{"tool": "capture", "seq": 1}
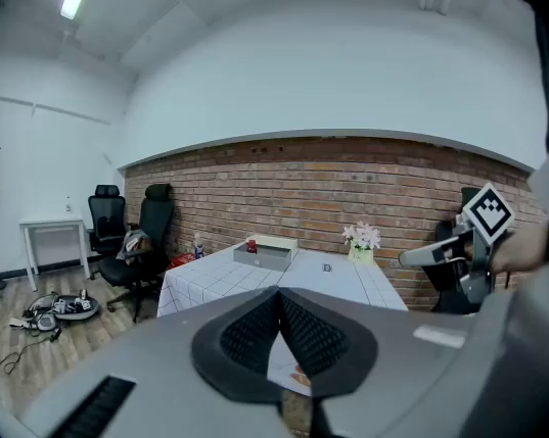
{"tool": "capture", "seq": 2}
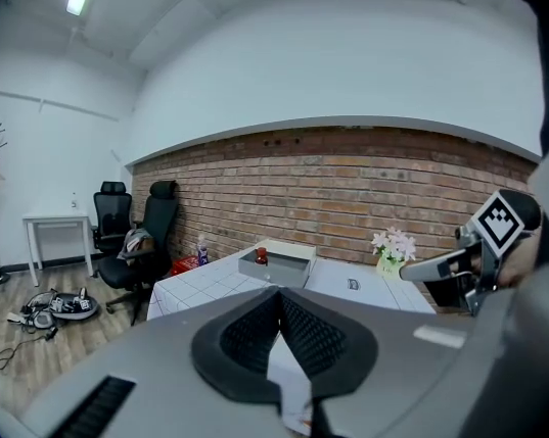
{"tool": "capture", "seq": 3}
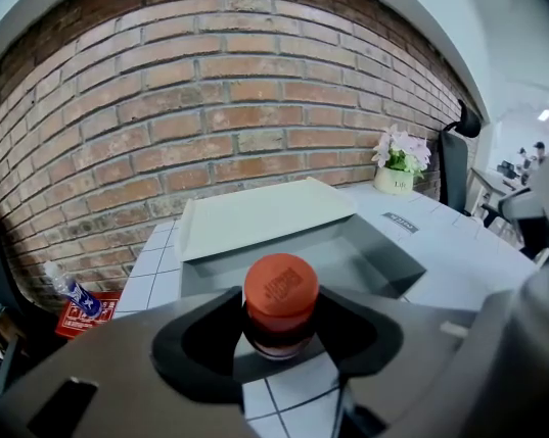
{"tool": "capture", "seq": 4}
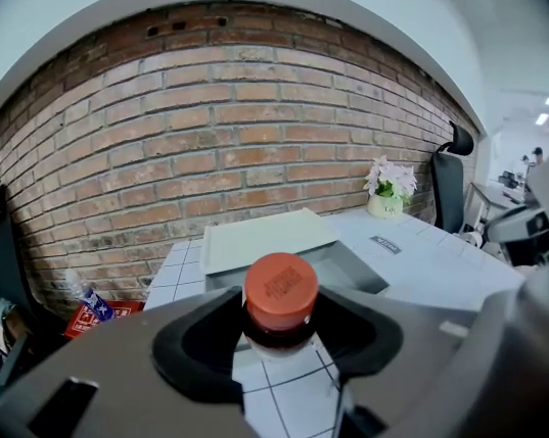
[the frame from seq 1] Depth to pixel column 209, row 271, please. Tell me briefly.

Maybe 559 mm.

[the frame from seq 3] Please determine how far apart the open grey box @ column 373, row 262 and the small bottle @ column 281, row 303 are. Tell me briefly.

~182 mm

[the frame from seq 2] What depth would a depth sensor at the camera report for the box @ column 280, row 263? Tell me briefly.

I'd estimate 631 mm.

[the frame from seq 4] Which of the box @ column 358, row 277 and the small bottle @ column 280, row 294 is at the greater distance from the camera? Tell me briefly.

The box is the farther one.

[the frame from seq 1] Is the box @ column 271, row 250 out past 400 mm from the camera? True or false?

True

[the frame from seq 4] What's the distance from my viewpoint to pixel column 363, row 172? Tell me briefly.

519 mm.

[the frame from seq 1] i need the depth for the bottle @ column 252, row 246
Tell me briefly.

About 657 mm from the camera.

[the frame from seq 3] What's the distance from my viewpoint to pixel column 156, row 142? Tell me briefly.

Roughly 263 mm.

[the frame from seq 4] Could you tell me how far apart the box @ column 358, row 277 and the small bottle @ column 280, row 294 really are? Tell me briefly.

~230 mm

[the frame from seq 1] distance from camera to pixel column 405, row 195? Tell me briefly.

Somewhere near 703 mm.

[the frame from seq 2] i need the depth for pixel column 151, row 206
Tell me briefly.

Roughly 1208 mm from the viewpoint.

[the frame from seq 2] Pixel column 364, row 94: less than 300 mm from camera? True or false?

False

